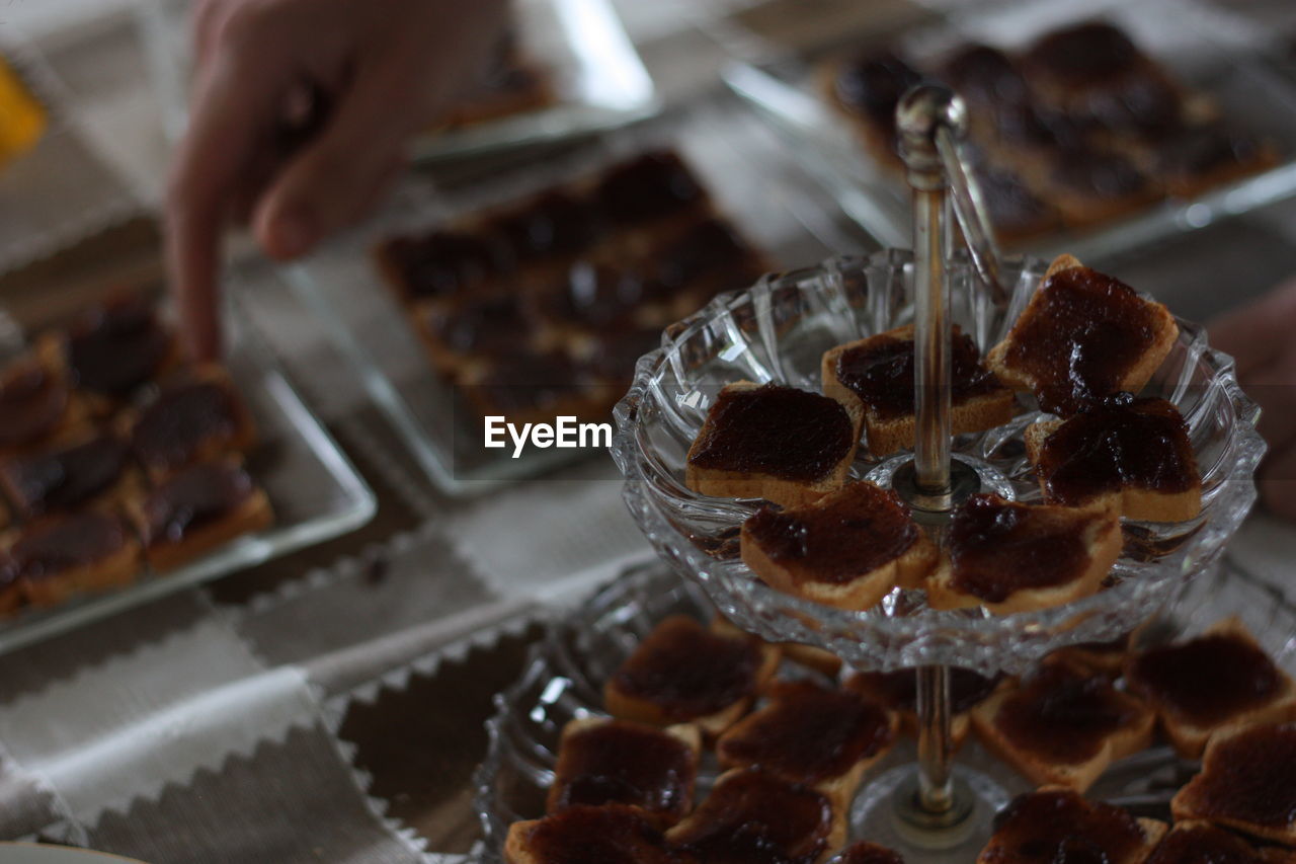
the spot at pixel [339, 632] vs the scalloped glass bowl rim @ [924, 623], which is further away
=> The spot at pixel [339, 632].
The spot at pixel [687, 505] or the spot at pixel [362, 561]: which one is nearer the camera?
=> The spot at pixel [687, 505].
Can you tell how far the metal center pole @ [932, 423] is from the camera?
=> 0.565 m.
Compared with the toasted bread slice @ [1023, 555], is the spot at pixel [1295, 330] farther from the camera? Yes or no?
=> Yes.
